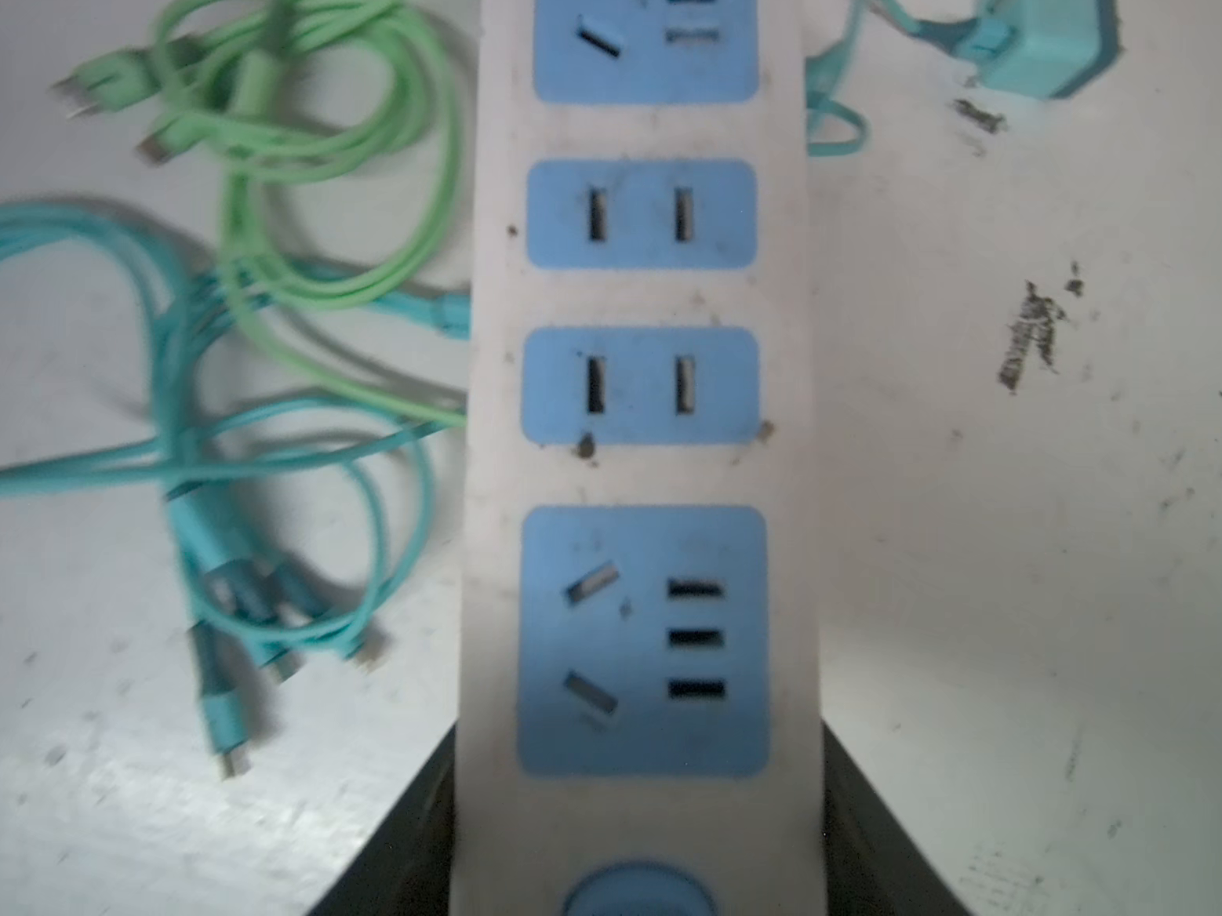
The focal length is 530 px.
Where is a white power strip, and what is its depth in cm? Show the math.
Position in the image: (640, 383)
Edge pixels: (469, 445), (812, 445)
Apparent size = 812 - 469 = 343 px
Physical size ≈ 4.9 cm
Depth = focal length * physical size / apparent size = 530 * 4.9 / 343 = 7.6 cm
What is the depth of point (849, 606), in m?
0.195
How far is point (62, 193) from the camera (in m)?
0.152
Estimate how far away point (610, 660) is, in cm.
7.3
